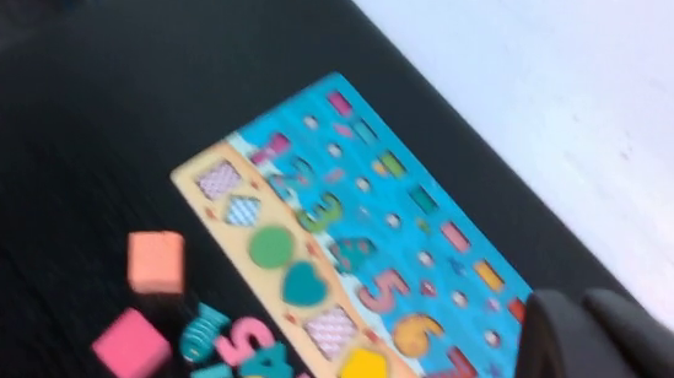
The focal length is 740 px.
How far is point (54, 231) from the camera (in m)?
0.580
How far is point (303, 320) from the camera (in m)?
0.560
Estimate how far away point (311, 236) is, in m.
0.590
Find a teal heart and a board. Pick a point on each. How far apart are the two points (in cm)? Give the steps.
Teal heart: at (303, 289), depth ≈ 57.1 cm
Board: at (397, 301), depth ≈ 57.2 cm
Difference in the image plane ≈ 7.2 cm
Depth difference = 57.2 − 57.1 = 0.1 cm
Total distance = √(difference in the image plane² + depth difference²) = √(7.2² + 0.1²) = 7.2 cm
